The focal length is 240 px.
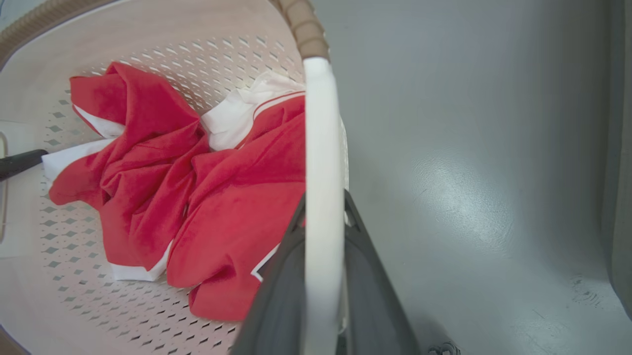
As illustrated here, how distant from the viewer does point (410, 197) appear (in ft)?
1.299

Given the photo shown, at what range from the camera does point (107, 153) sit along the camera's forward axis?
0.201 meters

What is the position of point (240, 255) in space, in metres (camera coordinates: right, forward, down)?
(-0.049, 0.159, 0.053)

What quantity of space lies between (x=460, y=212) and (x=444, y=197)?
3.2cm

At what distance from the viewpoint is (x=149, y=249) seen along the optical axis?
0.204m

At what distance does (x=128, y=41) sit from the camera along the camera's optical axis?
18.6 centimetres

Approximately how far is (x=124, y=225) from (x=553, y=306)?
1.735 feet

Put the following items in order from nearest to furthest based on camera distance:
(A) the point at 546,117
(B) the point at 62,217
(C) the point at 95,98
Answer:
(C) the point at 95,98
(B) the point at 62,217
(A) the point at 546,117

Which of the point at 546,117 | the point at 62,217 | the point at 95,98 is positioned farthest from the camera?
the point at 546,117

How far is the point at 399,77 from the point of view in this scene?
40.3cm

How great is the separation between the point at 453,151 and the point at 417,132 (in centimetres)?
6.1

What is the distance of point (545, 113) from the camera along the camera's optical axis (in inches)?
13.22

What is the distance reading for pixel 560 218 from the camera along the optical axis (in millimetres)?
324

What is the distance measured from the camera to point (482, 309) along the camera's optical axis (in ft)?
1.169

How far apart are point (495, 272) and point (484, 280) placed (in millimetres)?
20

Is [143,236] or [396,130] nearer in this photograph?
[143,236]

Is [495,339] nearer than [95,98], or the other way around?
[95,98]

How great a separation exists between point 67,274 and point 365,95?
438mm

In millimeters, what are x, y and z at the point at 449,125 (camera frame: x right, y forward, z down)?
(209, 378, -78)

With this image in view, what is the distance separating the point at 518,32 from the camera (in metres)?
0.349

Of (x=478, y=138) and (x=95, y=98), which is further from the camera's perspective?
(x=478, y=138)

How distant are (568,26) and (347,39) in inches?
12.97

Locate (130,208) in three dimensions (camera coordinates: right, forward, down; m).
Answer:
(-0.157, 0.202, 0.028)
